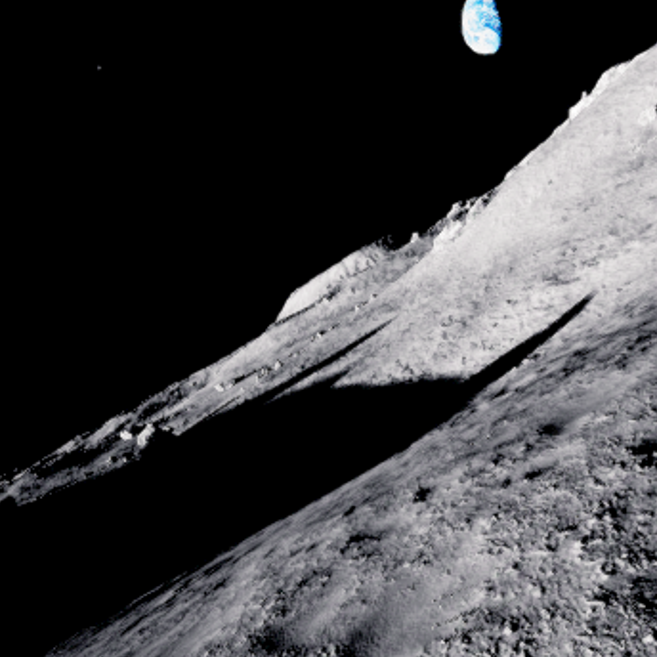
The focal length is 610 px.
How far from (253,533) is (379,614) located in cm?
1594

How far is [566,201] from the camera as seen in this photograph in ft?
211

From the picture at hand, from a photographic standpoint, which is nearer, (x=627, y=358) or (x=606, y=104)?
(x=627, y=358)

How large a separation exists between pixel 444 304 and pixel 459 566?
6158cm

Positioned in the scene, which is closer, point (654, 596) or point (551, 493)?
point (654, 596)

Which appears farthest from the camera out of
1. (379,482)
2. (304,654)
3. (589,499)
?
(379,482)

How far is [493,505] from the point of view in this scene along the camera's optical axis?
573 centimetres

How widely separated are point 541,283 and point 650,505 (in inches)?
1674

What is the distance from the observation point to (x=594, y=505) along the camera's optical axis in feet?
14.4

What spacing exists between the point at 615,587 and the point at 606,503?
1168 millimetres

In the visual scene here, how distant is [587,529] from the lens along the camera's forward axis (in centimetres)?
408

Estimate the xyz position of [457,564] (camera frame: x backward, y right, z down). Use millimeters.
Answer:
(-4872, 1101, 2013)

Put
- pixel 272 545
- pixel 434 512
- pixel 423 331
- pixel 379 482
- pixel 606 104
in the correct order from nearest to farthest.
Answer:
1. pixel 434 512
2. pixel 272 545
3. pixel 379 482
4. pixel 423 331
5. pixel 606 104

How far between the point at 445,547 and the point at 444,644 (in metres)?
1.75

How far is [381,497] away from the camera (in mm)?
9463

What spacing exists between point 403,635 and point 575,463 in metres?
2.38

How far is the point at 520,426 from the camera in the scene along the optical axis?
28.1 feet

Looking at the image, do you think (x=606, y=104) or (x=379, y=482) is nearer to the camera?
(x=379, y=482)

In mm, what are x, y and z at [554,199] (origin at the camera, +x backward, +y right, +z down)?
(-67326, 25027, -13696)

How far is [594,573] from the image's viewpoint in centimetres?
349

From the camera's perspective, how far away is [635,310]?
1807cm

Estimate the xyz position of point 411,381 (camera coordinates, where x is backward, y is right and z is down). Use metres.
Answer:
(-44.76, 6.30, 4.09)

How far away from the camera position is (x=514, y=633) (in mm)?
3385
